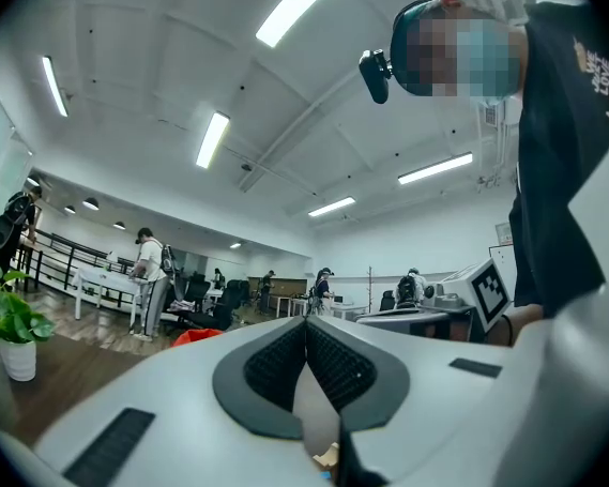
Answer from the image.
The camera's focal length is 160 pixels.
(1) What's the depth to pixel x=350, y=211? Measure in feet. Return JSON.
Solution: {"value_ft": 13.7}
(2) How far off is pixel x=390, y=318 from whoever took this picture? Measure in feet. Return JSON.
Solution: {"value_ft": 0.5}
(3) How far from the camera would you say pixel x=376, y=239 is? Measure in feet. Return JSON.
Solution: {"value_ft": 13.0}
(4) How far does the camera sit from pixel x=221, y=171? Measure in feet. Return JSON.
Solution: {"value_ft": 11.3}
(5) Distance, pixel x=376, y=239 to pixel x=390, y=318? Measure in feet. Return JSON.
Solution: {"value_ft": 13.7}
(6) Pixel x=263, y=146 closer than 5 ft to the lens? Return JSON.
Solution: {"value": false}
